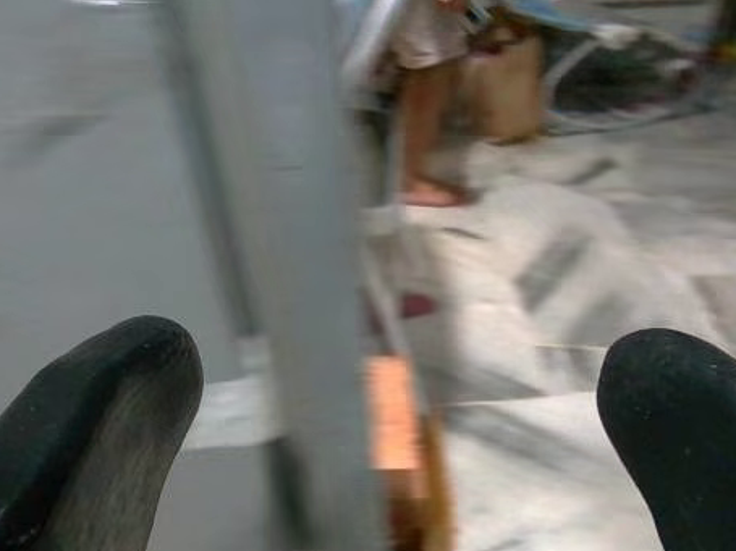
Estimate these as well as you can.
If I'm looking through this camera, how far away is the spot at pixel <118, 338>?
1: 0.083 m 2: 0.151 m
1: 0.083 m
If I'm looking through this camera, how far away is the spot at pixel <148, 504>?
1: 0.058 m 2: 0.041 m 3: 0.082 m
3: 0.082 m
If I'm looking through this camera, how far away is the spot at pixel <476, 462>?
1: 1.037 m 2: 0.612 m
1: 1.037 m
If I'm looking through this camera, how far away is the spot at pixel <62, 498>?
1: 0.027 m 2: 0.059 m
2: 0.059 m
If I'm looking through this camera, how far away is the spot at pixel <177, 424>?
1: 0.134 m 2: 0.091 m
2: 0.091 m
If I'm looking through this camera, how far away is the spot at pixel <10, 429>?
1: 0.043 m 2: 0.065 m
2: 0.065 m
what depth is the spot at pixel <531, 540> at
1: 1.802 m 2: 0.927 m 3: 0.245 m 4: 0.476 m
2: 0.927 m
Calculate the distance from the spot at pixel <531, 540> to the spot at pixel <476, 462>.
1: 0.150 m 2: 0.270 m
1: 0.150 m
